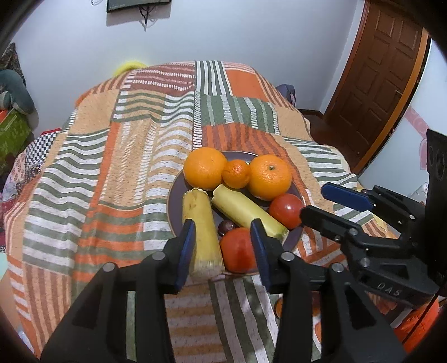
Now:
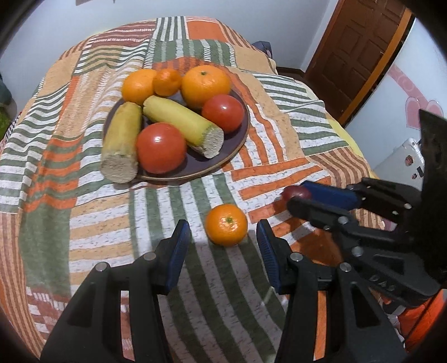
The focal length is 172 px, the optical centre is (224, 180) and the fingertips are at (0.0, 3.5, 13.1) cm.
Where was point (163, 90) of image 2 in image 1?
[236, 184]
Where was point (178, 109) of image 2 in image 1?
[251, 207]
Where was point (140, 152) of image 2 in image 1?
[226, 258]
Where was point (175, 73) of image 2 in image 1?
[245, 163]
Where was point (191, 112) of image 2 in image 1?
[263, 212]
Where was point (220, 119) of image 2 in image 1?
[287, 221]
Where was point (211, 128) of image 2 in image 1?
[283, 233]
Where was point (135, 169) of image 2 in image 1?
[222, 271]
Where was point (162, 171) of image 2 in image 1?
[243, 271]
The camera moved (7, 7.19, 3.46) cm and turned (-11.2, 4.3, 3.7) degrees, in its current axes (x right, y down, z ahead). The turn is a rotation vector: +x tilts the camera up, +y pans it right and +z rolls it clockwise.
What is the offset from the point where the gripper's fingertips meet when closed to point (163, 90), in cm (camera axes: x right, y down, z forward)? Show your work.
Same point in image 1: (236, 184)
Lens distortion: too large to triangulate
Estimated depth ~ 17.8 cm
Right of the camera ~ -7.3 cm
Down from the camera ~ -10.9 cm
Offset = (right, down, depth) - fingertips = (-7.3, -10.9, 17.8) - (0.0, 3.5, 13.1) = (-7.3, -14.4, 4.7) cm
Would the fingertips close on that exact spot? no
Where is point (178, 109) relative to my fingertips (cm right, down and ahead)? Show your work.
Same point in image 1: (251, 207)
Lens distortion: too large to triangulate
Estimated depth ~ 17.7 cm
Right of the camera ~ -5.2 cm
Down from the camera ~ -8.0 cm
Offset = (right, down, depth) - fingertips = (-5.2, -8.0, 17.7) - (0.0, 3.5, 13.1) = (-5.2, -11.5, 4.6) cm
Would the fingertips close on that exact spot? no
